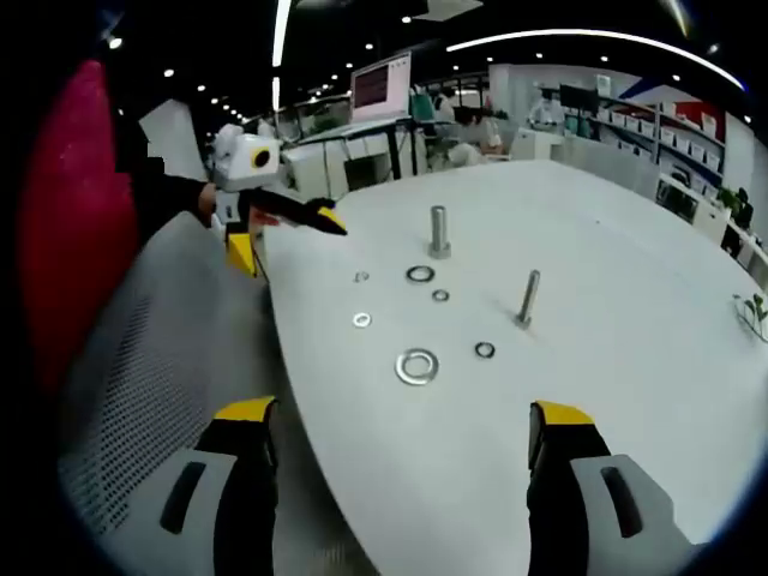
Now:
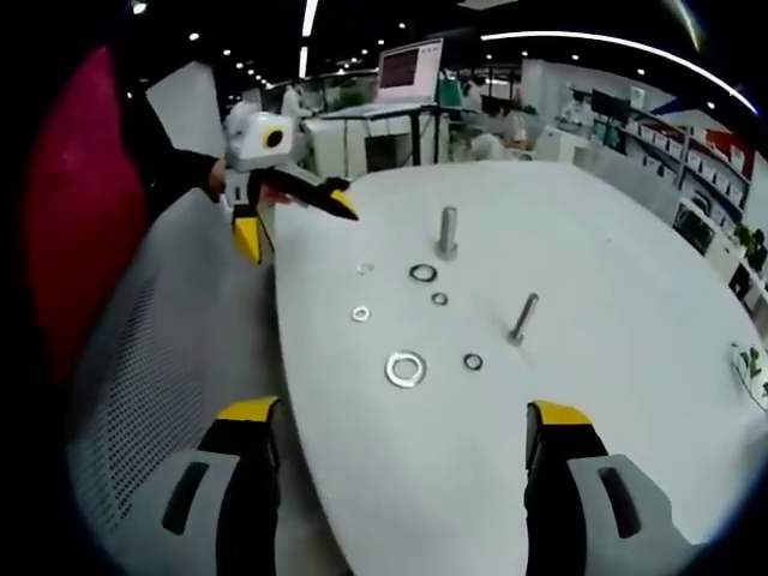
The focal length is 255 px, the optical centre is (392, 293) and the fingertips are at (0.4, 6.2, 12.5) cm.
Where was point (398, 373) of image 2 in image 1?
[409, 372]
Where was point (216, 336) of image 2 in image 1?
[214, 351]
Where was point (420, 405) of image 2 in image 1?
[434, 399]
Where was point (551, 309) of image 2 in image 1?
[553, 289]
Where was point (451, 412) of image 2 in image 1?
[470, 402]
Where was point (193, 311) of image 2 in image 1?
[189, 327]
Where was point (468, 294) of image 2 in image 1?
[469, 288]
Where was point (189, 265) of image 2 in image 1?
[182, 285]
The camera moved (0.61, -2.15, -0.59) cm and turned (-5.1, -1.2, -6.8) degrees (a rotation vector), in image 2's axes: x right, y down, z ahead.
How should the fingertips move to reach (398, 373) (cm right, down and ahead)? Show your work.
In image 1: (409, 372)
Lens distortion: small
Without the rotation = (409, 372) rotated by (5.1, 1.2, 6.8) degrees = (406, 350)
Shift in y = 350 − 373 = -23 px
Pixels from centre = 350 − 293 = 57 px
Depth = (focal length × move down − pixels from centre × move ahead) ÷ shift = (255 × (-2.15) − 57 × (-0.59)) ÷ (-23) = (-548.25 − (-33.63)) ÷ (-23) = -514.62 ÷ (-23) = 22.4 cm
Right of the camera ≈ 0.5 cm
Down from the camera ≈ 7.3 cm
Offset = (right, down, depth) − fingertips = (0.5, 7.3, 22.4) − (0.4, 6.2, 12.5) = (0.1, 1.1, 9.9) cm
Between the fingers? no
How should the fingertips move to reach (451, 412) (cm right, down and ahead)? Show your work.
In image 1: (470, 402)
Lens distortion: small
Without the rotation = (470, 402) rotated by (5.1, 1.2, 6.8) degrees = (461, 385)
Shift in y = 385 − 412 = -27 px
Pixels from centre = 385 − 293 = 92 px
Depth = (focal length × move down − pixels from centre × move ahead) ÷ shift = (255 × (-2.15) − 92 × (-0.59)) ÷ (-27) = (-548.25 − (-54.28)) ÷ (-27) = -493.97 ÷ (-27) = 18.3 cm
Right of the camera ≈ 4.7 cm
Down from the camera ≈ 9.4 cm
Offset = (right, down, depth) − fingertips = (4.7, 9.4, 18.3) − (0.4, 6.2, 12.5) = (4.3, 3.2, 5.8) cm
Between the fingers? no
